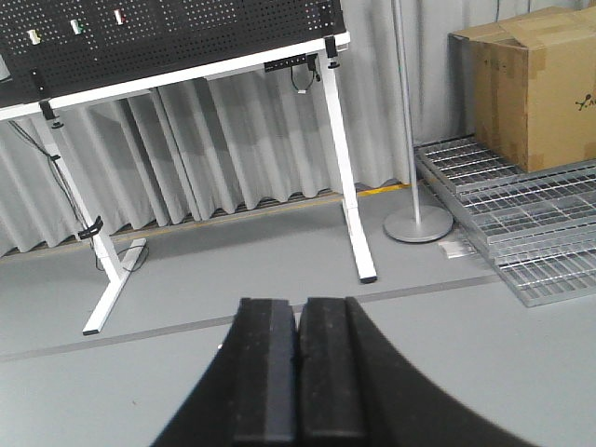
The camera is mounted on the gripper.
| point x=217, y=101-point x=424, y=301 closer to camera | Point x=424, y=301. |
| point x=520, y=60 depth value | 1.59 metres. |
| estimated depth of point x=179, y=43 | 1.36 metres. |
